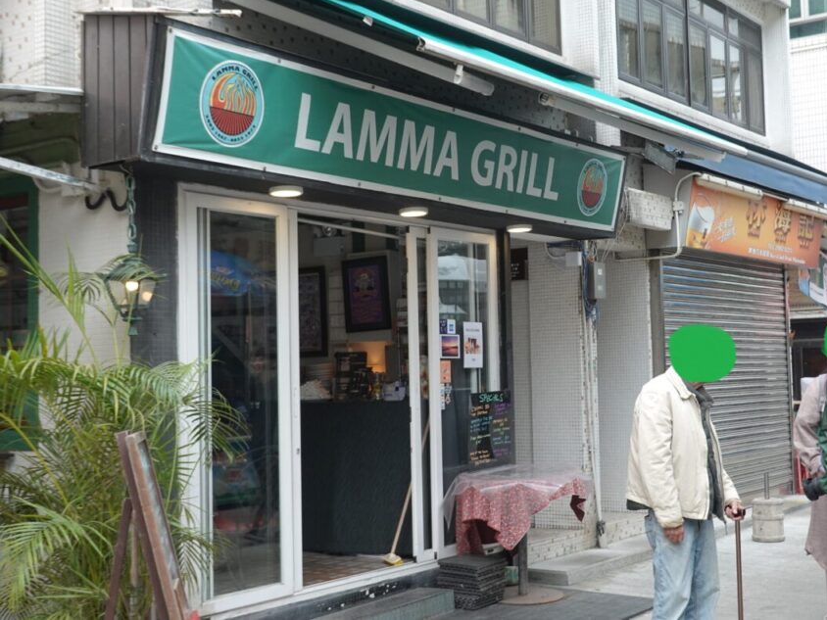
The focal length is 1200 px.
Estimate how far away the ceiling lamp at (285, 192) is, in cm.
626.1
